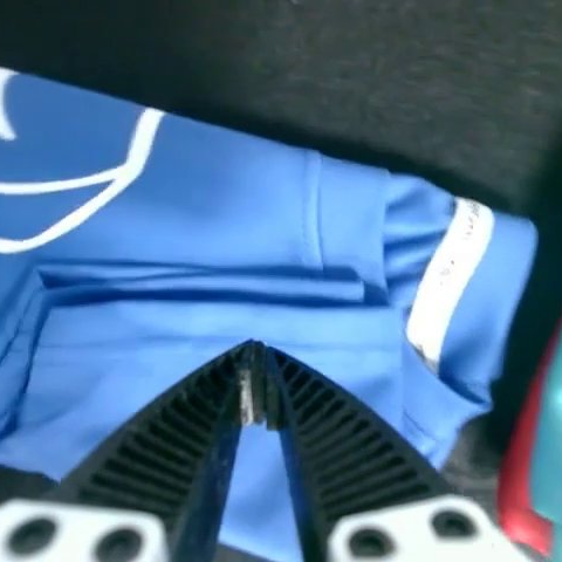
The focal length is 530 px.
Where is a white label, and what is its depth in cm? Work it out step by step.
Pixel: (453, 264)
Endpoints: (419, 352), (478, 203)
Apparent span = sqrt((478 - 419)**2 + (352 - 203)**2) = 160 px
Actual span ~ 4.9 cm
Depth = focal length * actual span / apparent span = 530 * 4.9 / 160 = 16.2 cm
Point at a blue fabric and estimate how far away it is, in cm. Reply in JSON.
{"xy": [68, 299], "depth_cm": 16.6}
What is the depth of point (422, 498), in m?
0.082
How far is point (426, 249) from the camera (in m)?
0.161
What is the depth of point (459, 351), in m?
0.167
